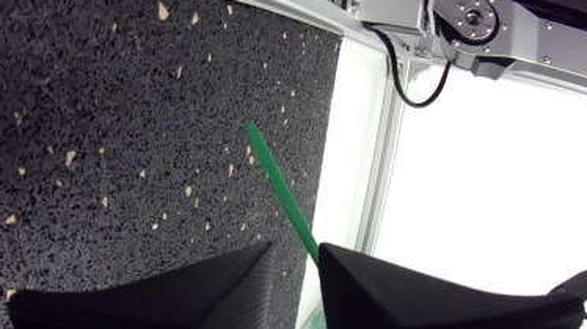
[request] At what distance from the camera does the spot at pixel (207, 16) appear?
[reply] It's roughly 16.0 centimetres from the lens.
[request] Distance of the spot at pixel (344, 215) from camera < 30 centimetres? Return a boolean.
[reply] false
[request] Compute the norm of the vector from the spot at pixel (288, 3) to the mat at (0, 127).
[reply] That's roughly 15.1 centimetres.
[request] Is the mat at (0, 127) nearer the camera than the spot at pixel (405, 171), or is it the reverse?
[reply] The mat at (0, 127) is in front.
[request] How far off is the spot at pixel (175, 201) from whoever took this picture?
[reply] Approximately 17.5 centimetres.
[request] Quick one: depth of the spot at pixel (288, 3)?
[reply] I'd say 17.9 centimetres.
